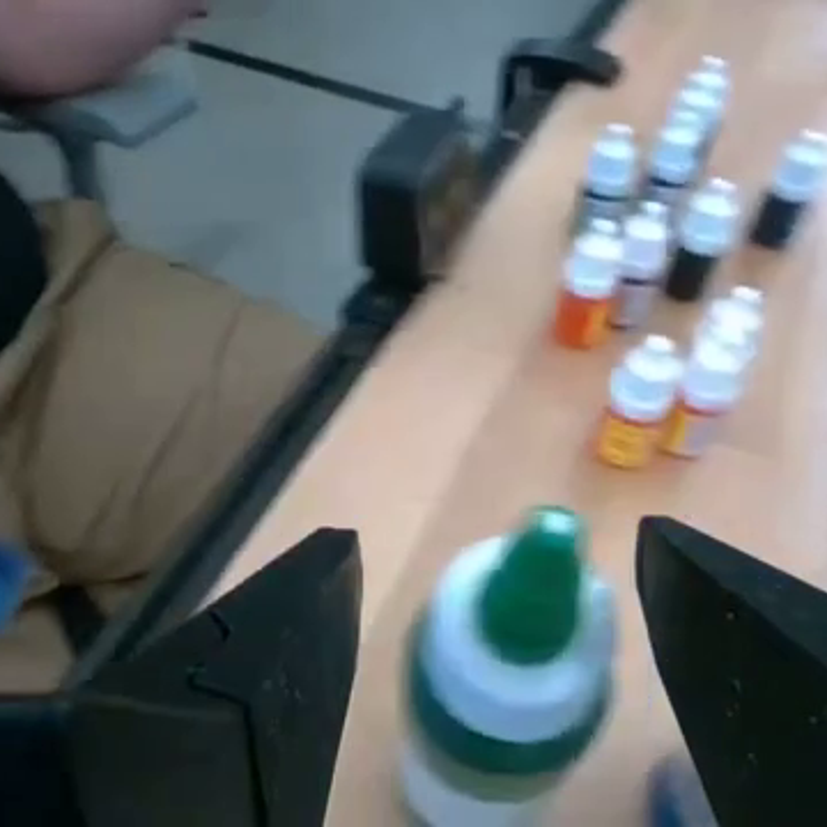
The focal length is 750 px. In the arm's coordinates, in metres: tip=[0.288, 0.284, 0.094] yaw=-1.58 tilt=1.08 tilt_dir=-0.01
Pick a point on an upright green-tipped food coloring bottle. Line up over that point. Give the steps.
Upright green-tipped food coloring bottle: pixel (511, 655)
Going straight down, the gripper lands at: (502, 549)
Gap right in the picture: about 0.000 m
Gap up in the picture: about -0.015 m
Picture right, in the arm's axes = (cos(yaw), sin(yaw)) = (cos(-1.58), sin(-1.58)) = (-0.009, -1.000)
Picture up, in the arm's axes = (-sin(yaw), cos(yaw)) = (1.000, -0.009)
Move = gap right * picture right + gap up * picture up = 0.000 * (-0.009, -1.000) + (-0.015) * (1.000, -0.009) = (-0.015, 0.000) m
Goal = tip + move = (0.288, 0.284) + (-0.015, 0.000) = (0.273, 0.284) m
Length of the move = sqrt((-0.015)^2 + 0.000^2) = 0.015 m
Lined up before the move (within 0.02 m)? 0.015 < 0.02, so yes
